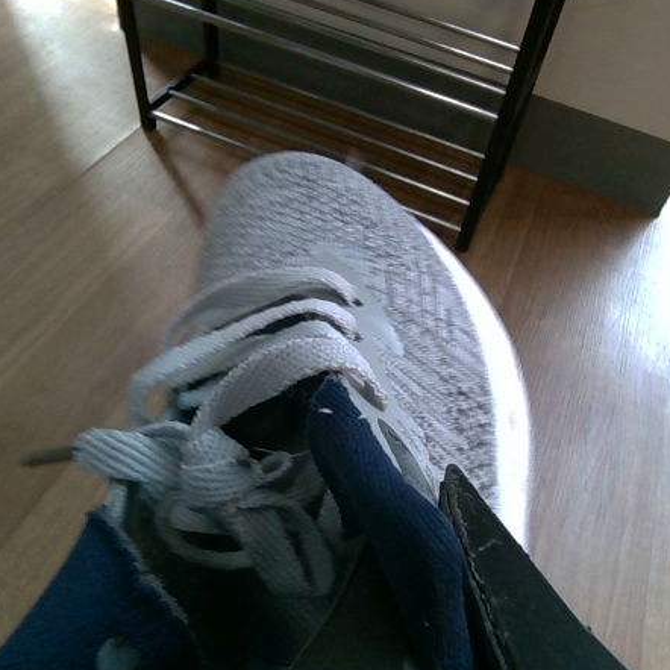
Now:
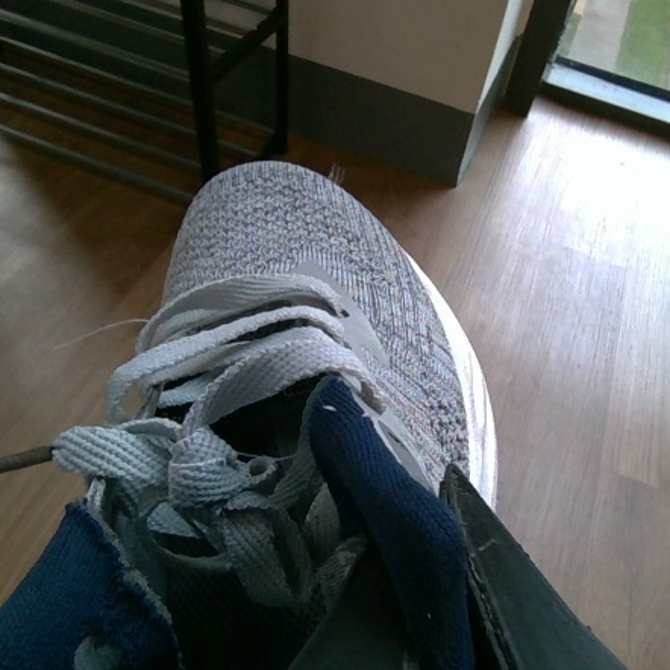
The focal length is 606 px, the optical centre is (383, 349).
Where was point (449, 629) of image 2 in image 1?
on the gripper
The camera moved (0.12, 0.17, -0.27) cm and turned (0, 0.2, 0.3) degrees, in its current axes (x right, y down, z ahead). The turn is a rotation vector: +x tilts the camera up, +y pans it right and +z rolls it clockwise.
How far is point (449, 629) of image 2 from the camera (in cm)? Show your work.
Match in image 1: it moves with the camera, so can't triangulate
Depth by eye ≈ 6.4 cm
